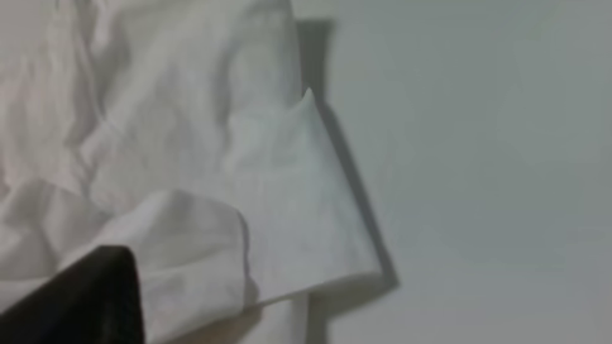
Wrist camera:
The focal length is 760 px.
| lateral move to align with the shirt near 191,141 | Left: 12.9 centimetres. |
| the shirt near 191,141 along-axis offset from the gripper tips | 31.5 centimetres. |
